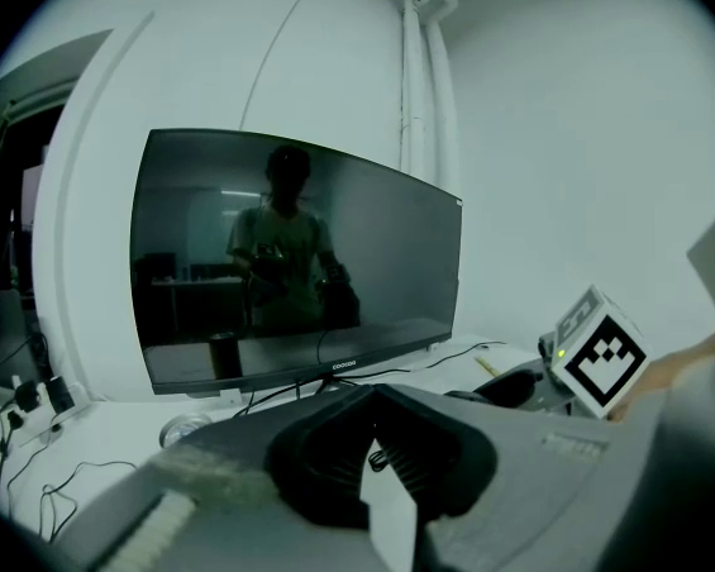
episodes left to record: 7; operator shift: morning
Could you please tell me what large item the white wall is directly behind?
The white wall is behind a black computer monitor.
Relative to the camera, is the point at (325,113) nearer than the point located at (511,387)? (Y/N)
N
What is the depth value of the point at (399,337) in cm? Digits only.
37.3
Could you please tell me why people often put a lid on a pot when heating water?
A lid keeps the heat in, so the water boils sooner.
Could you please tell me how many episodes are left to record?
7 episodes
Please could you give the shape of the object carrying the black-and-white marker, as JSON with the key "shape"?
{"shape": "cube"}
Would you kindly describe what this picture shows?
A fisheye view shows a dark monitor on a white desk with a person reflected in its screen, some cables, a gripper in the foreground and a cube with a black-and-white marker on the right.
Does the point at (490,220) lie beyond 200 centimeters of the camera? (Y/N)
N
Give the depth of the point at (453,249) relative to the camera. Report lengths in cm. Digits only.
42.0
